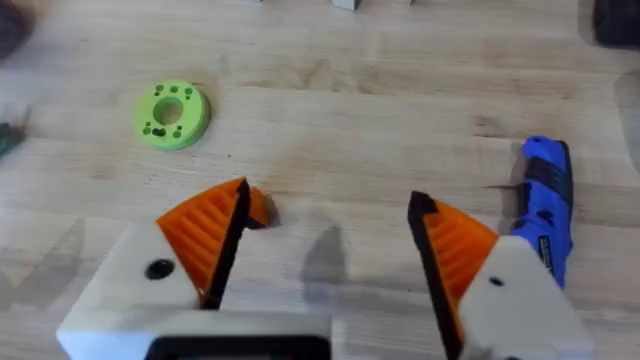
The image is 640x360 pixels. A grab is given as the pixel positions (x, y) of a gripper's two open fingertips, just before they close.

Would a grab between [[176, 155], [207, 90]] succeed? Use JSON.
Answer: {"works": true}

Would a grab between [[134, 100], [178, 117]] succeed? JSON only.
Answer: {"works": true}

